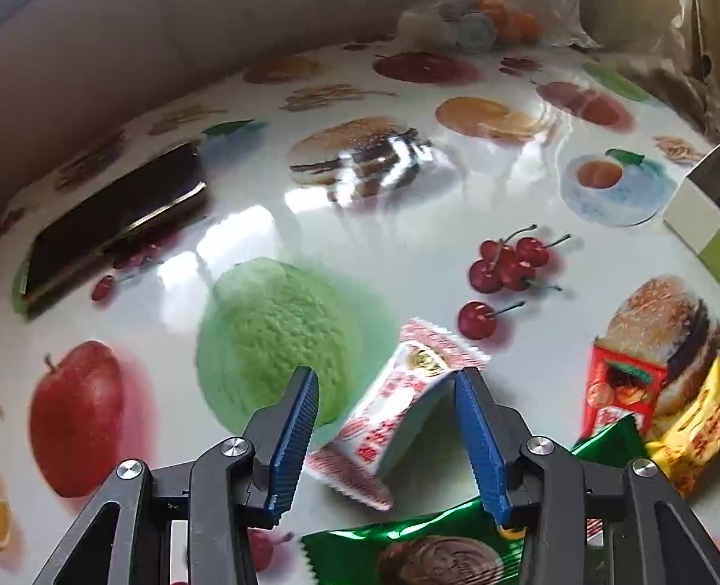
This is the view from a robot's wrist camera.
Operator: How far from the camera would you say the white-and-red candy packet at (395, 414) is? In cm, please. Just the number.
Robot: 11.3
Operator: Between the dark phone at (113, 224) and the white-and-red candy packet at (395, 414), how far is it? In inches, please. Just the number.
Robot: 8.2
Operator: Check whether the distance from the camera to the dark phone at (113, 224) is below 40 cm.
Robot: Yes
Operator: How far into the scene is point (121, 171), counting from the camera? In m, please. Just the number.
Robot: 0.243
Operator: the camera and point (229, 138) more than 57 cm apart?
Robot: No
